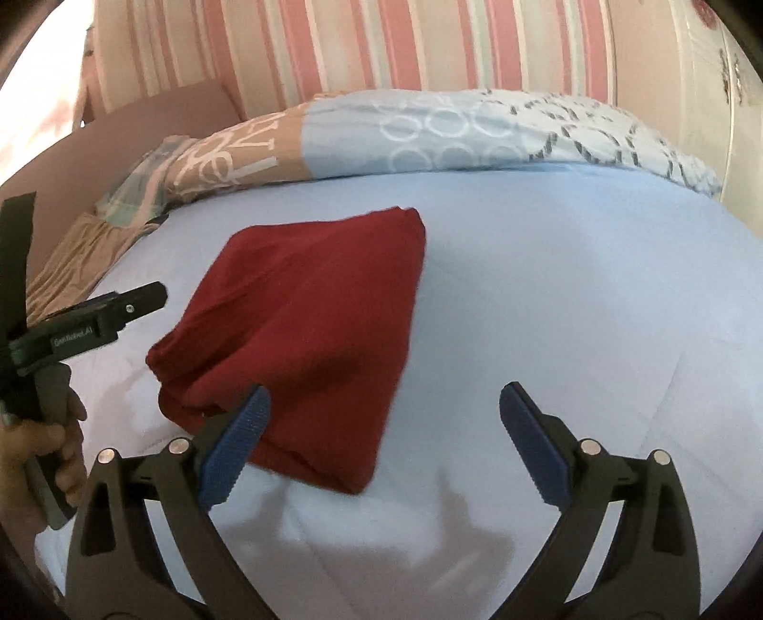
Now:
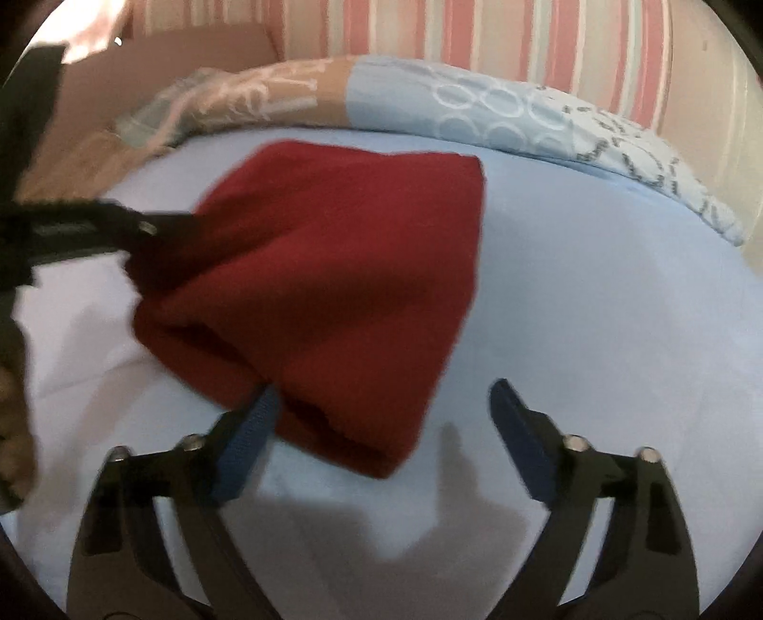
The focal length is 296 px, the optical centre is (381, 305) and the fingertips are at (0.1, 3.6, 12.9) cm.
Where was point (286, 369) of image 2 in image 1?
[276, 427]
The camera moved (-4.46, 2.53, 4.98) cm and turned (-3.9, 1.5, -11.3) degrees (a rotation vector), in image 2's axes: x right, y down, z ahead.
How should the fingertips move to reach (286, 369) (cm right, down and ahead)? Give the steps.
Same point in image 1: (276, 427)
Lens distortion: too large to triangulate
Depth by eye ≈ 12.3 cm
Right of the camera ≈ -4.2 cm
Down from the camera ≈ 2.8 cm
Offset = (right, down, depth) - fingertips = (-4.2, 2.8, 12.3) - (0.1, 3.6, 12.9) = (-4.3, -0.8, -0.6) cm
Is that point where the fingertips would close? maybe
